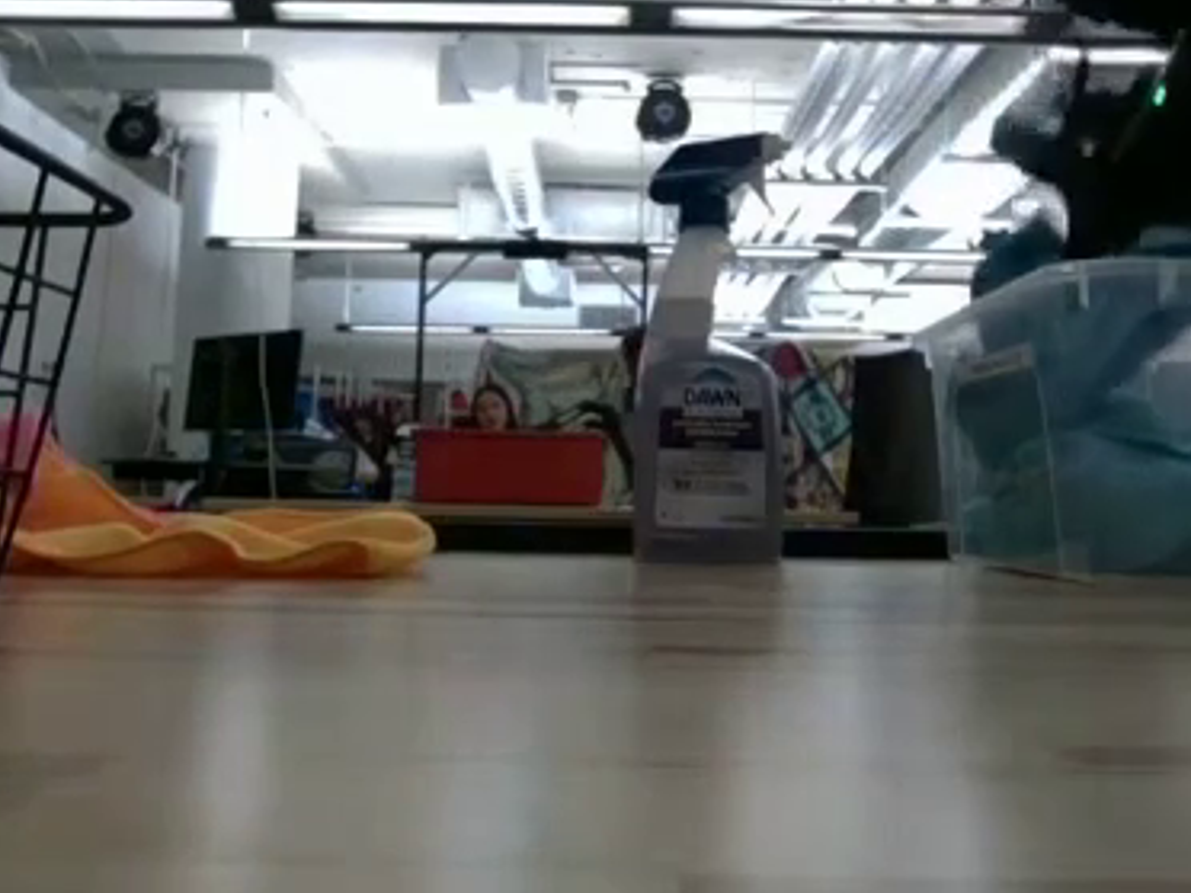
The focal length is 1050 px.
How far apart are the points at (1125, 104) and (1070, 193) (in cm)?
7.9
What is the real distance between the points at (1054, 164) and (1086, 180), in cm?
2.2
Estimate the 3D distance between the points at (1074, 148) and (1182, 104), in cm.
6.1
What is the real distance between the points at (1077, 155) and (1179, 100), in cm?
6.1
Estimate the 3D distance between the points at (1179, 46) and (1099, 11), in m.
0.058
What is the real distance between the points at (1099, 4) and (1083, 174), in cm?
11.6
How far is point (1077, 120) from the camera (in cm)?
59.9
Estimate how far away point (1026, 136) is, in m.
0.539
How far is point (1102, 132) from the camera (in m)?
0.580
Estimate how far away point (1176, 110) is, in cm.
53.8
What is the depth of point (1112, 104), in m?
0.579
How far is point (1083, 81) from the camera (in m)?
0.594
